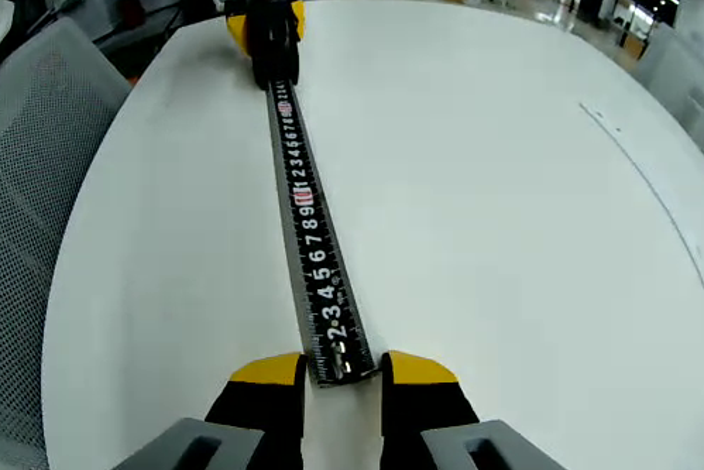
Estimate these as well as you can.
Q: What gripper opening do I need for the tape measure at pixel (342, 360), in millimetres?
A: 27
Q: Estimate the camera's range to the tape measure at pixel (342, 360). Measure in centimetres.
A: 11.5
